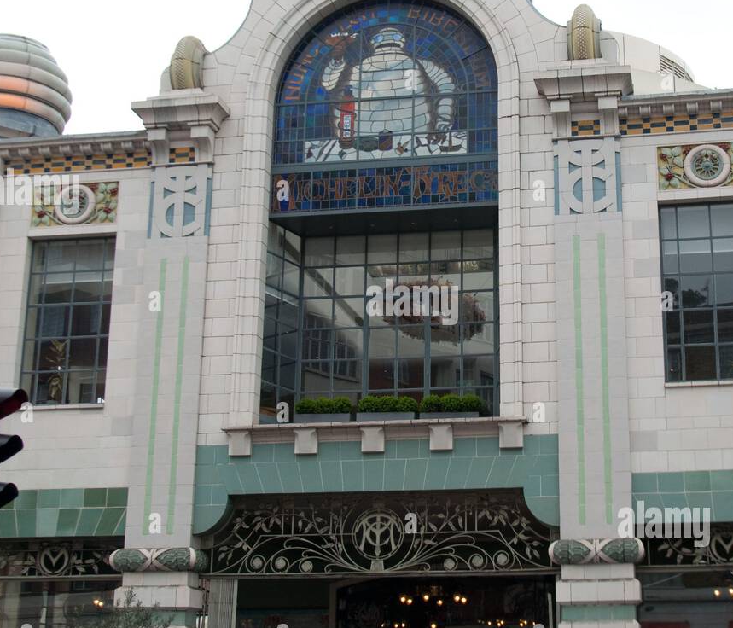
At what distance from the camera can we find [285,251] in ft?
85.1

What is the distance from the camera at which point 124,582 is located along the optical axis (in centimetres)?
2331

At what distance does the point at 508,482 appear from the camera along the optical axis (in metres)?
22.3

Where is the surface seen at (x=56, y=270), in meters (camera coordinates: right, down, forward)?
(-6.64, -0.92, 26.19)

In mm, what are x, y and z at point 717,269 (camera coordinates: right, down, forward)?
(6757, -865, 23038)

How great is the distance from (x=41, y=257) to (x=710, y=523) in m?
15.0

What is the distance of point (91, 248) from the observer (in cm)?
2616

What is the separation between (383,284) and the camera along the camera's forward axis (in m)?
25.8

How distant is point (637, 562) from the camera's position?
21573mm

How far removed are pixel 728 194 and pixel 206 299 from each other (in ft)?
34.6

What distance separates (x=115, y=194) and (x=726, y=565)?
14504 mm

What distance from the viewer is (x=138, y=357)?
2458cm

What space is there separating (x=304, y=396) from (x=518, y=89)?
25.2ft

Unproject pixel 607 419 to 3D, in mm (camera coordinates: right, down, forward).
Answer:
(4480, 1955, 22197)

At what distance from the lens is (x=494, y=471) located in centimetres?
2247

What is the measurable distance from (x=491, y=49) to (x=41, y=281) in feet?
35.3

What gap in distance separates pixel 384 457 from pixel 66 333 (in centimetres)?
752

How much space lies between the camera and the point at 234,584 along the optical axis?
23652mm
